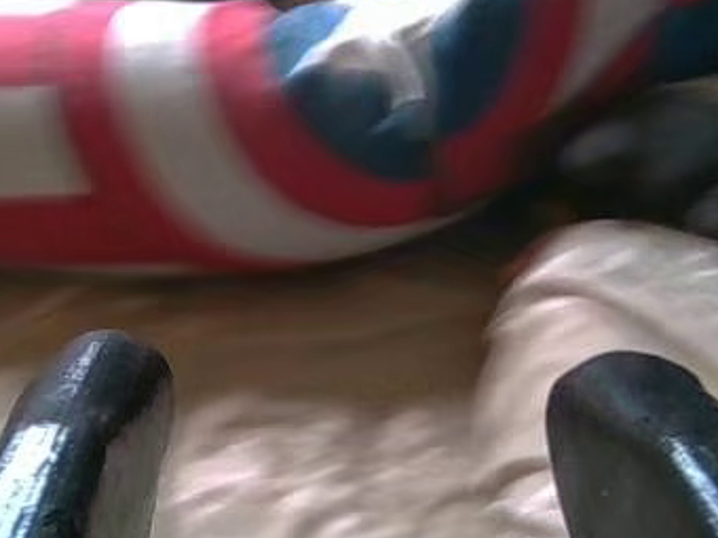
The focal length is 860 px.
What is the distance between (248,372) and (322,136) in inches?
6.83

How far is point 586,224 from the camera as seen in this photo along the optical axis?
634 mm

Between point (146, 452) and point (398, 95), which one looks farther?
point (398, 95)

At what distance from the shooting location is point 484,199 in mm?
681

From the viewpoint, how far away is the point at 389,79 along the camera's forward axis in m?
0.615

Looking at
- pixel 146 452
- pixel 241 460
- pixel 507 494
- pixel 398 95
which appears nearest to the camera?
pixel 146 452

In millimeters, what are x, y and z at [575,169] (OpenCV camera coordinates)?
(155, -70, 633)

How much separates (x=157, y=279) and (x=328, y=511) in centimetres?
24.9

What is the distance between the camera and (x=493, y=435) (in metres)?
0.549

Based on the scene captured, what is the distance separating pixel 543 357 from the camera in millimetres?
539

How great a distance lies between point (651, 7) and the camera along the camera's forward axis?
65.7 centimetres

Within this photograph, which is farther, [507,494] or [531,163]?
[531,163]

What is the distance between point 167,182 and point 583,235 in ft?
0.964

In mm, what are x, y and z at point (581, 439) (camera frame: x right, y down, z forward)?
(25, 19, 97)

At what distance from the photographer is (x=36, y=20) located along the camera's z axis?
1.963 ft

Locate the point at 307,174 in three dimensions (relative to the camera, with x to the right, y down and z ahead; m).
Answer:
(-0.036, -0.065, 0.598)

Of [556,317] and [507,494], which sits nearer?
[507,494]

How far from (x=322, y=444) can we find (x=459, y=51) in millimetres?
294

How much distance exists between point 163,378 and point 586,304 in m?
0.488

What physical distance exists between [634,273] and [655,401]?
50.7cm

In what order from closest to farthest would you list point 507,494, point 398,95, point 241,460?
point 507,494
point 241,460
point 398,95

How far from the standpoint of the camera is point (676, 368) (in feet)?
0.322

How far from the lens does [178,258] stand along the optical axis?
2.050 ft
